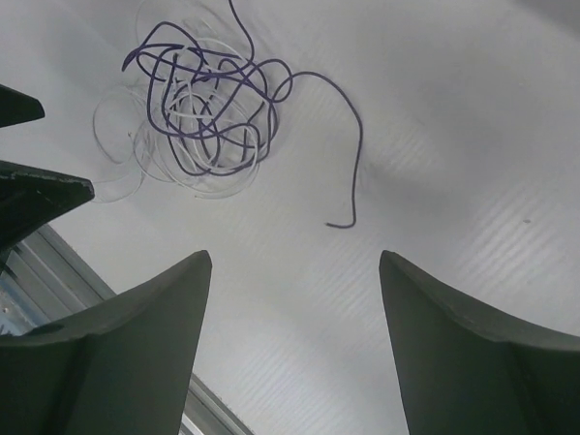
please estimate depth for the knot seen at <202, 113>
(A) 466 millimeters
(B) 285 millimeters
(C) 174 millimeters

(B)

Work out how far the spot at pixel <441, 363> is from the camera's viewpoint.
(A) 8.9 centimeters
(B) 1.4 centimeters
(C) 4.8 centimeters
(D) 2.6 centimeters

(A)

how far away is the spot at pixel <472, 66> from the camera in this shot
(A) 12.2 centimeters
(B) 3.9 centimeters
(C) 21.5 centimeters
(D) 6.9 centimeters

(C)

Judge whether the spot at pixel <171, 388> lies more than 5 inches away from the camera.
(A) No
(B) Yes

(A)

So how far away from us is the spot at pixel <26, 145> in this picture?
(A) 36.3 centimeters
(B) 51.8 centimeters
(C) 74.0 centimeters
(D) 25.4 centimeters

(A)

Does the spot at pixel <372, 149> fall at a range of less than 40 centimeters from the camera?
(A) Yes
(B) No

(A)

